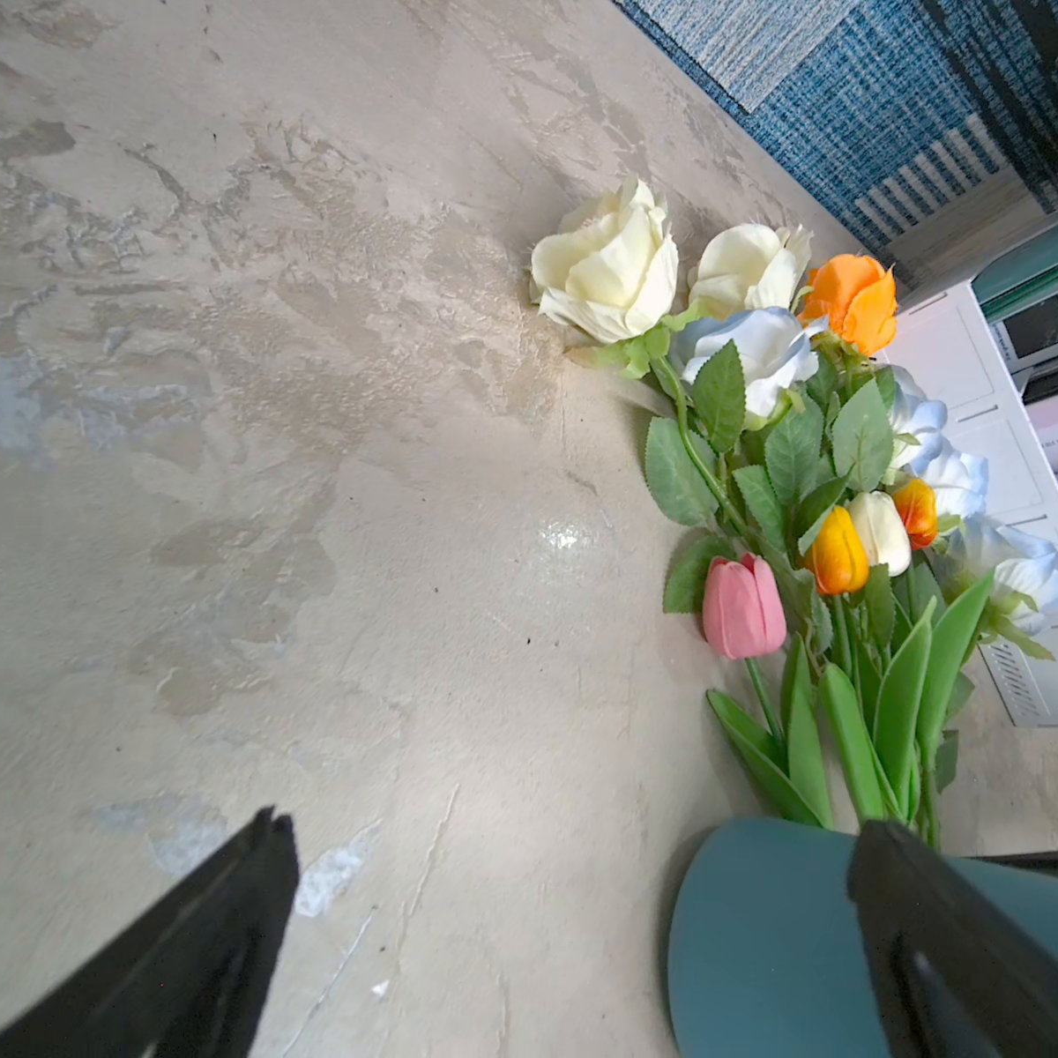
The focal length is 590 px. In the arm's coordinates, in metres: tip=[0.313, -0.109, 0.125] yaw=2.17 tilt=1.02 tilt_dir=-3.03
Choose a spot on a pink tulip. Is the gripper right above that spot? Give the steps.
Pink tulip: at (741, 592)
Going straight down, the gripper lands at: (358, 811)
Error right in the image ~ 0.148 m
Error up in the image ~ 0.080 m
Image right, in the arm's axes = (cos(yaw), sin(yaw)) = (cos(2.17), sin(2.17)) = (-0.564, 0.826)
Image up, in the arm's axes = (-sin(yaw), cos(yaw)) = (-0.826, -0.564)
Move = error right * image right + error up * image up = 0.148 * (-0.564, 0.826) + 0.080 * (-0.826, -0.564) = (-0.150, 0.077) m
Goal = tip + move = (0.313, -0.109) + (-0.150, 0.077) = (0.163, -0.032) m
Length of the move = sqrt((-0.150)**2 + 0.077**2) = 0.169 m
Lined up (within 0.02 m)? 0.169 >= 0.02, so no
